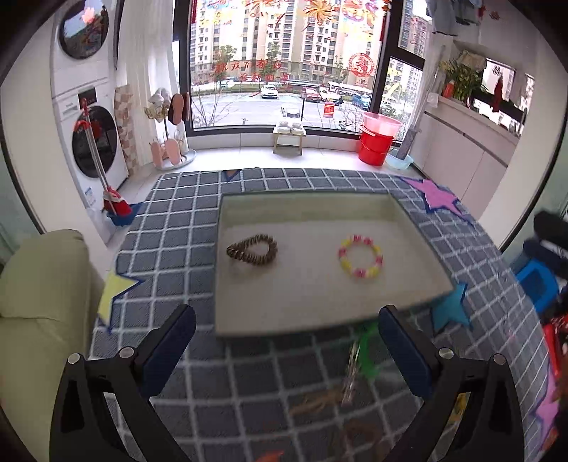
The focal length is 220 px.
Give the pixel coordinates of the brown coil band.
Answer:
(252, 249)

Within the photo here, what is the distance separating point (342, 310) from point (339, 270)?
0.182 ft

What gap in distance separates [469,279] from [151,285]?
0.480 meters

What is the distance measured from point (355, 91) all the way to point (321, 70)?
382 millimetres

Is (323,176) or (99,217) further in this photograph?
(99,217)

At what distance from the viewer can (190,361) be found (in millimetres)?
176

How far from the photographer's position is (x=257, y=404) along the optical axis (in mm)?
156

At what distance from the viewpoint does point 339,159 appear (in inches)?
72.38

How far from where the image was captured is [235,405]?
0.153 meters

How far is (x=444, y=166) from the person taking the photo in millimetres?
1465

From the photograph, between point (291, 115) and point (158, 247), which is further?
point (291, 115)

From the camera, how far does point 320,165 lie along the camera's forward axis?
1691 millimetres

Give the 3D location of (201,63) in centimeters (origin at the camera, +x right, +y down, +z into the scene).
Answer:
(-71.9, -152.0, 128.6)

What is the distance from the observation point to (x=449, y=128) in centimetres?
130.6

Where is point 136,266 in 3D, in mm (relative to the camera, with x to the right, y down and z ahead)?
(-200, 31, 244)

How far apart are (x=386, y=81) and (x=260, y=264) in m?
2.229

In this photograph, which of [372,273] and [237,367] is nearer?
[237,367]

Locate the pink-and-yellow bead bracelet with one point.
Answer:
(361, 257)

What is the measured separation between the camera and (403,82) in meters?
1.489
